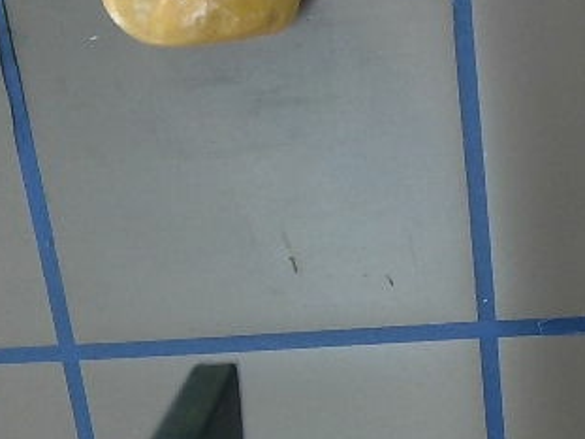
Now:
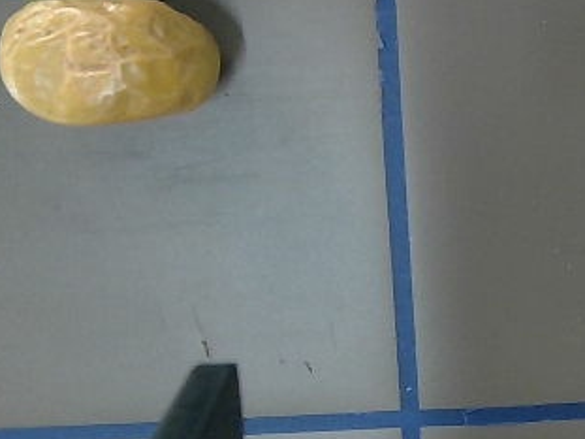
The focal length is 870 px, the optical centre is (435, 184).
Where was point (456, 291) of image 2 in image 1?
[529, 203]
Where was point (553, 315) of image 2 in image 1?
out of view
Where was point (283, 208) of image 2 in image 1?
[362, 127]
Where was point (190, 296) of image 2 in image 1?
[278, 214]
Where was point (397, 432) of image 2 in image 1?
[475, 342]
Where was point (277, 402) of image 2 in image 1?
[361, 314]
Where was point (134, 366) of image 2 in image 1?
[227, 282]
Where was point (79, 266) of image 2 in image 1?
[174, 188]
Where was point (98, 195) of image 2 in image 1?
[190, 119]
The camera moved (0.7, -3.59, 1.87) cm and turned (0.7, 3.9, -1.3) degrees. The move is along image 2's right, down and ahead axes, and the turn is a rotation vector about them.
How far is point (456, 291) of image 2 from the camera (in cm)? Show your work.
Match in image 1: (529, 203)
Lens distortion: small
With the camera's turn undone = (529, 203) rotated by (-0.7, -3.9, 1.3) degrees = (469, 215)
Disparity in y = 215 - 291 = -76 px
Pixels from centre = 215 - 184 = 31 px
Depth = (focal length * move down - pixels from centre * move ahead) / disparity = (870 * (-3.59) - 31 * 1.87) / (-76) = (-3123.3 - 57.97) / (-76) = -3181.27 / (-76) = 41.9 cm
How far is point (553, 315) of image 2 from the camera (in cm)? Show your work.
Match in image 1: out of view, so can't triangulate
Estimated depth ~ 42.7 cm
